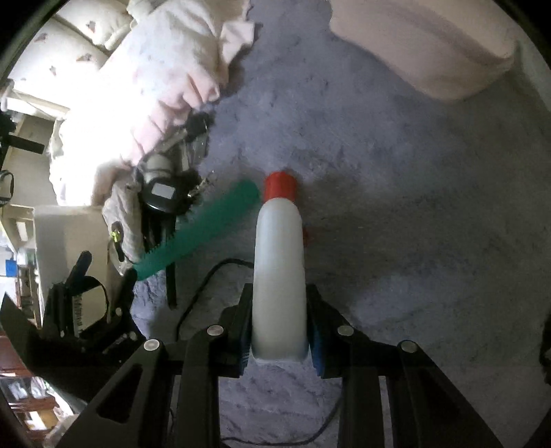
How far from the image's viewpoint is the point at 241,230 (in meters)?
0.174

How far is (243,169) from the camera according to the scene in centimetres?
17.7

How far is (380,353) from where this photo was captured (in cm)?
6.5

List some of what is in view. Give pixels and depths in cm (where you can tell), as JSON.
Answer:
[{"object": "black cable", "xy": [203, 286]}, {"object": "red cap", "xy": [280, 186], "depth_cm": 13.9}, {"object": "green comb", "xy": [200, 227], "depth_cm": 17.8}, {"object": "purple fleece blanket", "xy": [396, 207], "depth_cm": 12.8}]

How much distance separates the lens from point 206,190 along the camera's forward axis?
0.632 ft

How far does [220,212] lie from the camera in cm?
17.7

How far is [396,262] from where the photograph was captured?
126 mm

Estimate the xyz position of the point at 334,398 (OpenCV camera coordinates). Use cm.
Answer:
(4.4, 13.3, 13.2)

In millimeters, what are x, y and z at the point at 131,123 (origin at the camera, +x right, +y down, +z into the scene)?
(-215, -161, 216)

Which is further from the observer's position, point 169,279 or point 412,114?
point 169,279

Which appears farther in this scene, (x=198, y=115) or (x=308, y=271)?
(x=198, y=115)

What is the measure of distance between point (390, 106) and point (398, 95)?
16 millimetres

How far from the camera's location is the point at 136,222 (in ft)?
0.609

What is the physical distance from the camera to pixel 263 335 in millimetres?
81

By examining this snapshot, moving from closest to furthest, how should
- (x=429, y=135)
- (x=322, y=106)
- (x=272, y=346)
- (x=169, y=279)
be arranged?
(x=272, y=346) < (x=429, y=135) < (x=322, y=106) < (x=169, y=279)

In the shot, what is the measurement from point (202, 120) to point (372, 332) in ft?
0.821

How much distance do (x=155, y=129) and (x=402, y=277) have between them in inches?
12.02

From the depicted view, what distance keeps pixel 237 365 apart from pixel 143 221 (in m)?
0.195
